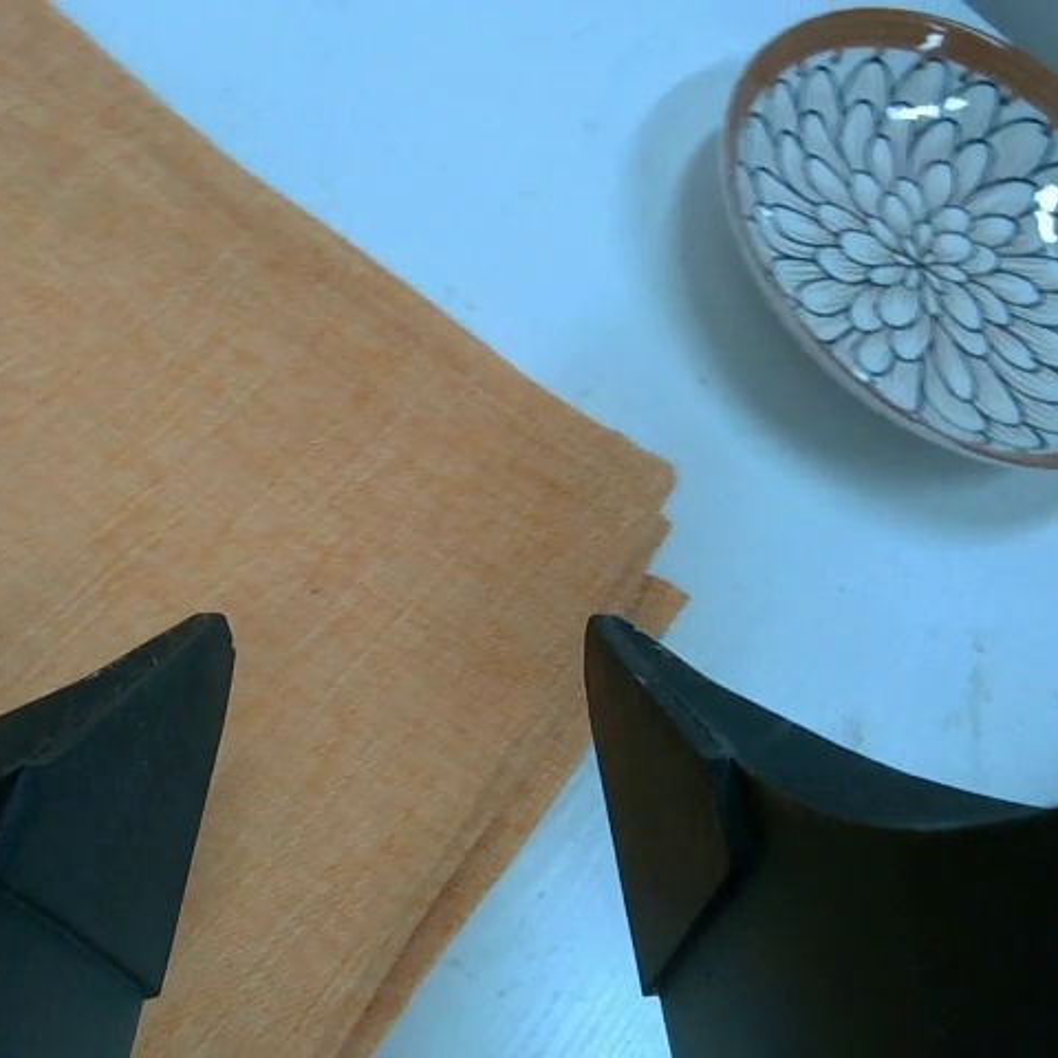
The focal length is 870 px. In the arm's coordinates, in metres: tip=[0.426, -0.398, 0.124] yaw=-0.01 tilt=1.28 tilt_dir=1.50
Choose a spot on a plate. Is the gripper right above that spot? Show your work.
Plate: pixel (942, 219)
Going straight down, the gripper lands at: (365, 728)
Gap right in the picture: about 0.245 m
Gap up in the picture: about 0.227 m
Picture right, in the arm's axes = (cos(yaw), sin(yaw)) = (cos(-0.01), sin(-0.01)) = (1.000, -0.010)
Picture up, in the arm's axes = (-sin(yaw), cos(yaw)) = (0.010, 1.000)
Move = gap right * picture right + gap up * picture up = 0.245 * (1.000, -0.010) + 0.227 * (0.010, 1.000) = (0.247, 0.225) m
New position = tip + move = (0.426, -0.398) + (0.247, 0.225) = (0.673, -0.173) m
Length of the move = sqrt(0.247^2 + 0.225^2) = 0.334 m
Lined up (within 0.02 m)? 0.334 >= 0.02, so no
